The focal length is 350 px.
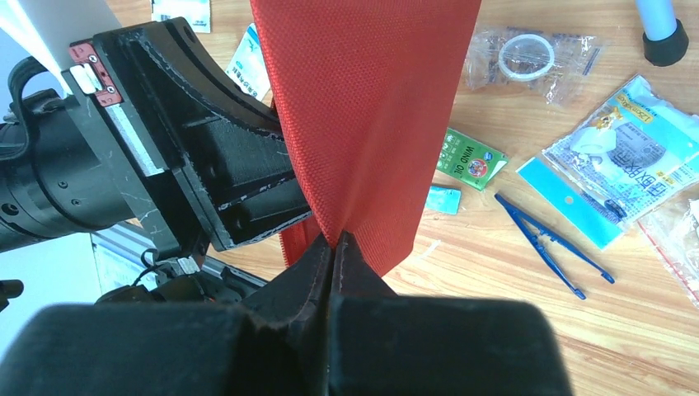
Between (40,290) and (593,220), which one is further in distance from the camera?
(40,290)

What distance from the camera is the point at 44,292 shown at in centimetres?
64.2

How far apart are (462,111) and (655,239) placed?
0.166 metres

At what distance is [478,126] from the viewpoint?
29.0cm

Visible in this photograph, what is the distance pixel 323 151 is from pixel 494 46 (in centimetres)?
21.3

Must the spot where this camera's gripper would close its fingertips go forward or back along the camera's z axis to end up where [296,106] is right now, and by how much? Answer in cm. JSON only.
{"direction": "back", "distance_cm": 4.5}

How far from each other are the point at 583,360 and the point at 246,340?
359 mm

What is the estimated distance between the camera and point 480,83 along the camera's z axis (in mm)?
279

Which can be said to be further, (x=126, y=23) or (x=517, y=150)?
(x=126, y=23)

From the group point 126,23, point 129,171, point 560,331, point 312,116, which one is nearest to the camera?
point 312,116

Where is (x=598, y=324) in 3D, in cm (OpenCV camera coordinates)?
(20.7, 10.5, 28.6)

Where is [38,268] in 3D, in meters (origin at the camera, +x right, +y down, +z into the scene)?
(-0.550, 0.130, 0.625)

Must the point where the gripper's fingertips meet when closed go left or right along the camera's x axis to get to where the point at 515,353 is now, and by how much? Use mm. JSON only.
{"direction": "right", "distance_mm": 21}

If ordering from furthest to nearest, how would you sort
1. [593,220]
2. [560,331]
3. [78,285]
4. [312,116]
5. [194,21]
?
[78,285], [194,21], [560,331], [593,220], [312,116]

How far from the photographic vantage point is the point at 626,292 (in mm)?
270

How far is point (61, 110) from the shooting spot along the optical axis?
0.483 feet

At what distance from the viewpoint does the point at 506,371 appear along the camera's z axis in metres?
0.030

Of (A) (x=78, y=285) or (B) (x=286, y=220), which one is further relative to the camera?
(A) (x=78, y=285)

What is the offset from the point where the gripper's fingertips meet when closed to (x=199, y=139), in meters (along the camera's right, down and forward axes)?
(-0.056, -0.042, 0.000)

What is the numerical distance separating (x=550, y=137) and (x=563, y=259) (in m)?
0.100

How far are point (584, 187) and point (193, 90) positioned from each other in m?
0.262

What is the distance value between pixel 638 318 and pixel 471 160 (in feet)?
0.579

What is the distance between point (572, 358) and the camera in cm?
30.4

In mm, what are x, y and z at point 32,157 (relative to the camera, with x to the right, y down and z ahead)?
(-128, -16, 143)

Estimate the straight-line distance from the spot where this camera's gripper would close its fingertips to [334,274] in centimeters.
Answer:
5.3

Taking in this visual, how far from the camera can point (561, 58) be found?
24.2 centimetres

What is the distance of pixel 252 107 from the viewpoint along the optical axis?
0.162 meters
